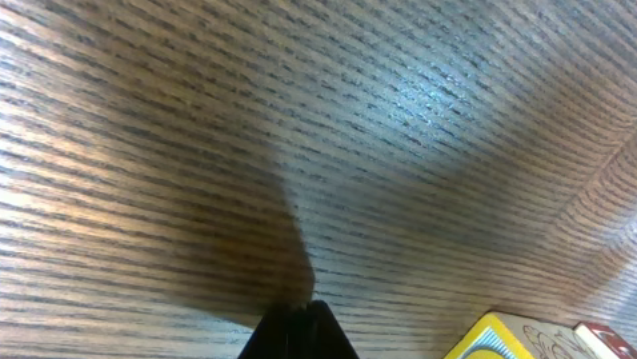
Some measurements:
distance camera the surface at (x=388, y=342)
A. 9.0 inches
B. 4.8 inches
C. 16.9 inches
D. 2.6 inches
B
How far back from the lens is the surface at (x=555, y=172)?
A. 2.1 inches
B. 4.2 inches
B
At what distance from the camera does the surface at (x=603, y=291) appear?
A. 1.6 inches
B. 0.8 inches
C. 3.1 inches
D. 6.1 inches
D
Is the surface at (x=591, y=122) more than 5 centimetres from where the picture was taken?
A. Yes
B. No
A
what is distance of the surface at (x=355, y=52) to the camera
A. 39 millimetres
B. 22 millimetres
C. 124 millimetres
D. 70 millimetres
D
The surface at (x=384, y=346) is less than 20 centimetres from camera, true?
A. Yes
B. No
A
